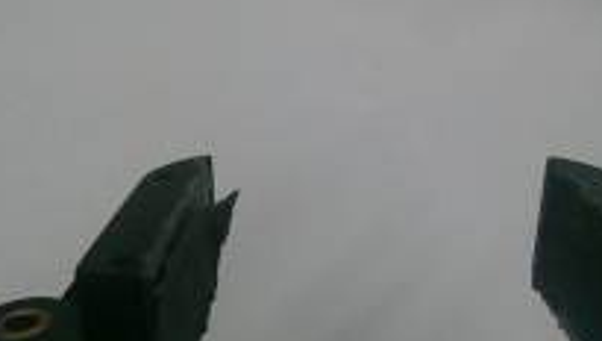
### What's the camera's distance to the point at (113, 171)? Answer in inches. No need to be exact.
That's 8 inches.

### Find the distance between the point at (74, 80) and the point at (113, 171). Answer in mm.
They're about 43 millimetres apart.

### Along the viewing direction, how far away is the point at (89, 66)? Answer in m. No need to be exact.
The point at (89, 66) sits about 0.23 metres away.

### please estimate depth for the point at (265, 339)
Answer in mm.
Around 182 millimetres.

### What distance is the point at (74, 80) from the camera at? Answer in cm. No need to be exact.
Roughly 23 centimetres.

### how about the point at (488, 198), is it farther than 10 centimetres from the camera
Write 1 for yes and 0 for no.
1

